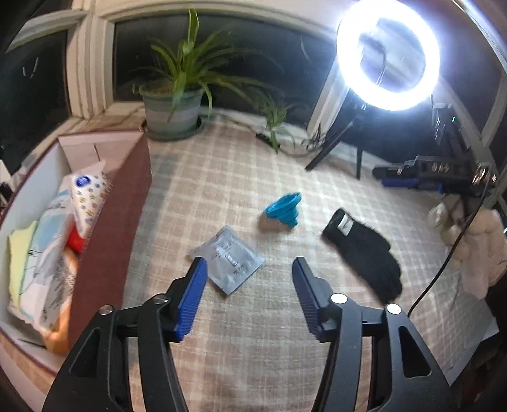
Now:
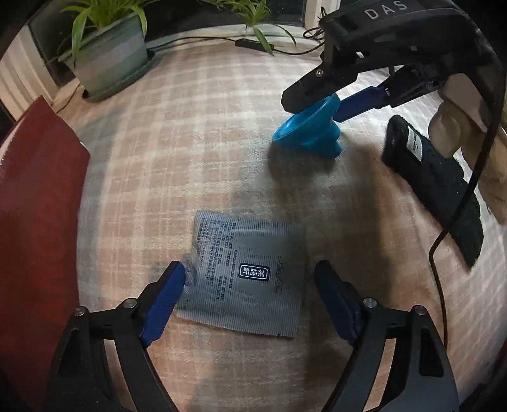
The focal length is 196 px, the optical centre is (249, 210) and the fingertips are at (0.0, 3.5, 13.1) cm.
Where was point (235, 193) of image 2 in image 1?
[241, 231]
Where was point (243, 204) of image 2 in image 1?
[243, 238]
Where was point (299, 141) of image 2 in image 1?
[277, 215]
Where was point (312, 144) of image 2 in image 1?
[283, 217]
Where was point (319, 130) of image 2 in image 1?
[289, 210]
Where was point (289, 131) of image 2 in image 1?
[273, 209]
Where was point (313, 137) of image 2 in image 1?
[285, 213]
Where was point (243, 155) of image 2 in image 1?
[247, 215]
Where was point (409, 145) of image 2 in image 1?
[340, 225]
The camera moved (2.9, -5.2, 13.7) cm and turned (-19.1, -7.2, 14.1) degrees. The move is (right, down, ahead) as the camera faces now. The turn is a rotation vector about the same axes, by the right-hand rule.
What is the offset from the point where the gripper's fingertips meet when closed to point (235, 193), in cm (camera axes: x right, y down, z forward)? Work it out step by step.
Match in image 1: (241, 231)
Lens distortion: small
Without the rotation = (241, 231) rotated by (19.1, 7.2, -14.1) degrees = (263, 164)
Parallax in y = 164 - 193 = -29 px
Pixels from centre = 164 - 210 = -46 px
Depth = (focal length × move down - pixels from centre × move ahead) / parallax = (196 × (-5.2) - (-46) × 13.7) / (-29) = (-1019.2 - (-630.2)) / (-29) = -389 / (-29) = 13.4 cm
Right of the camera = (x - centre x) × depth / focal length = (235 - 249) × 13.4 / 196 = -1.0 cm
Down from the camera = (y - centre y) × depth / focal length = (193 - 210) × 13.4 / 196 = -1.2 cm
Offset = (right, down, depth) - fingertips = (-1.0, -1.2, 13.4) - (0.0, 3.5, 13.1) = (-1.0, -4.7, 0.3) cm
Is that point where the fingertips would close? no
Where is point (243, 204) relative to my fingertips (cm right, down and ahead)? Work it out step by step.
Match in image 1: (243, 238)
Lens distortion: small
Without the rotation = (243, 238) rotated by (19.1, 7.2, -14.1) degrees = (267, 170)
Parallax in y = 170 - 204 = -34 px
Pixels from centre = 170 - 210 = -40 px
Depth = (focal length × move down - pixels from centre × move ahead) / parallax = (196 × (-5.2) - (-40) × 13.7) / (-34) = (-1019.2 - (-548)) / (-34) = -471.2 / (-34) = 13.9 cm
Right of the camera = (x - centre x) × depth / focal length = (243 - 249) × 13.9 / 196 = -0.4 cm
Down from the camera = (y - centre y) × depth / focal length = (204 - 210) × 13.9 / 196 = -0.4 cm
Offset = (right, down, depth) - fingertips = (-0.4, -0.4, 13.9) - (0.0, 3.5, 13.1) = (-0.4, -3.9, 0.8) cm
Is that point where the fingertips would close? no
